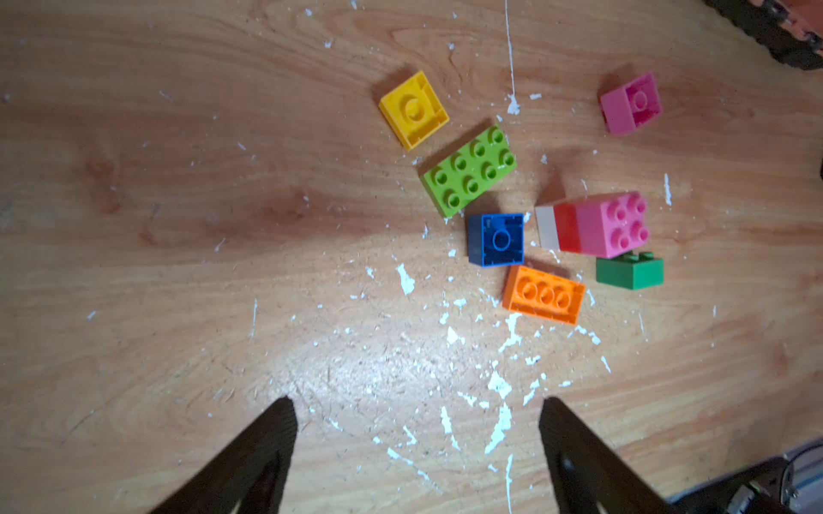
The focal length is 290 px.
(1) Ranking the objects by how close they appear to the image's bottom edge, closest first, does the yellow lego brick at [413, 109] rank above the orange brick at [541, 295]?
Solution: no
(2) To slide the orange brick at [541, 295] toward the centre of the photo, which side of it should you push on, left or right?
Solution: right
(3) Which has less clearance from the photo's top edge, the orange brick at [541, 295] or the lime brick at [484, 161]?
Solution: the lime brick
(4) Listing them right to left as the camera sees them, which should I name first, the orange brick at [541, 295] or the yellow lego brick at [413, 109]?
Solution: the orange brick
